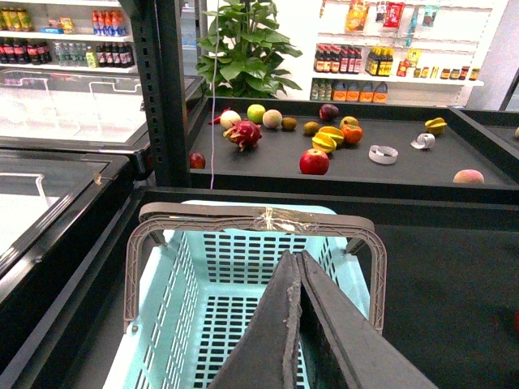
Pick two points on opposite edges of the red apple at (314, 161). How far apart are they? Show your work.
True span ≈ 9.5 cm
Edge pixels: (299, 161), (328, 161)
Span in the image = 328 - 299 = 29 px
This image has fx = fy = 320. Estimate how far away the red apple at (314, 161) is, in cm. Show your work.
Distance = focal length × true span / span in the image = 320 × 9.5 / 29 = 104.8 cm
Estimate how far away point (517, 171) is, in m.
1.128
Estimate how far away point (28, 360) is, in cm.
44.7
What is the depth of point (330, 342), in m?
0.065
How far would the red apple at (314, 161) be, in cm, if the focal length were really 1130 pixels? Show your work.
Distance = focal length × true span / span in the image = 1130 × 9.5 / 29 = 370.2 cm
